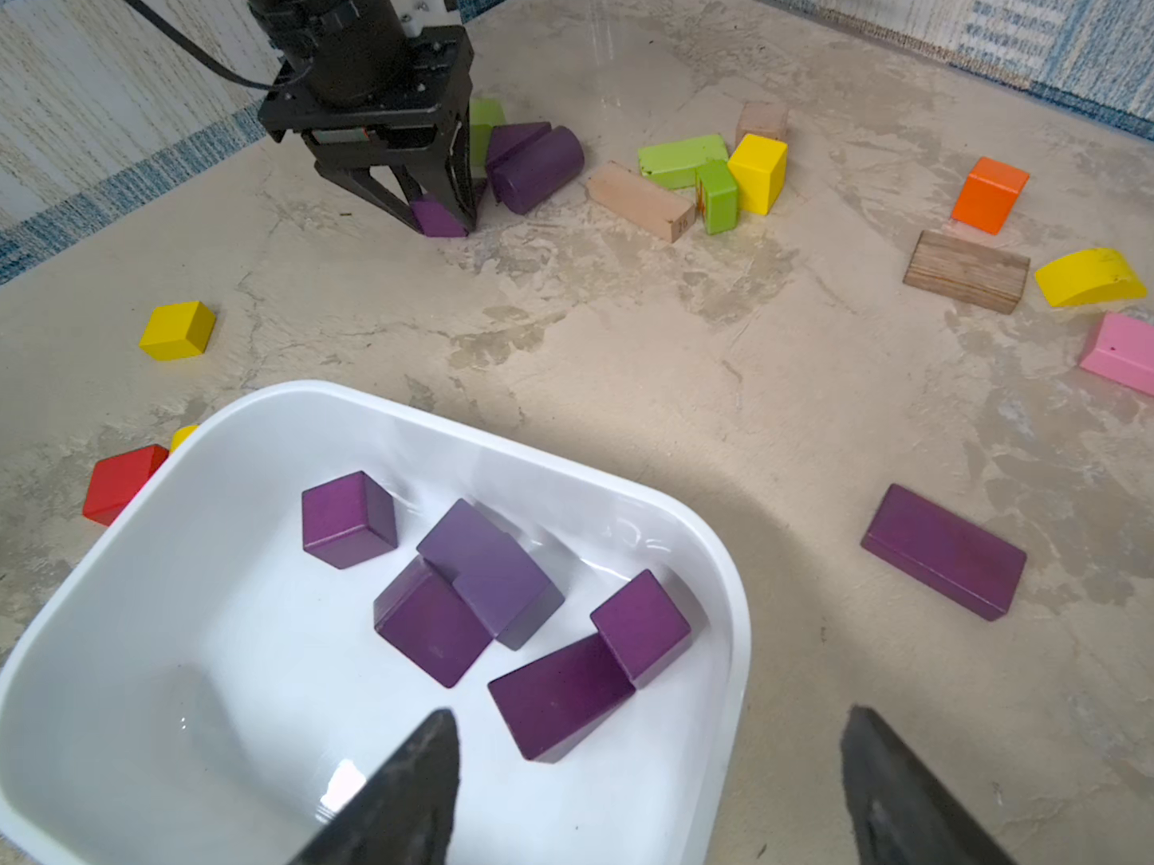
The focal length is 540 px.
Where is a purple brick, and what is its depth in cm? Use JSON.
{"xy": [919, 538], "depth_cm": 23.5}
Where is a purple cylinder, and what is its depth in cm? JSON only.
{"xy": [525, 179], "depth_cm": 35.5}
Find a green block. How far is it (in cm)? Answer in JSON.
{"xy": [717, 182], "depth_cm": 33.3}
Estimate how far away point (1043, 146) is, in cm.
36.7
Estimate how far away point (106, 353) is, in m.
0.35
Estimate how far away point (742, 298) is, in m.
0.33
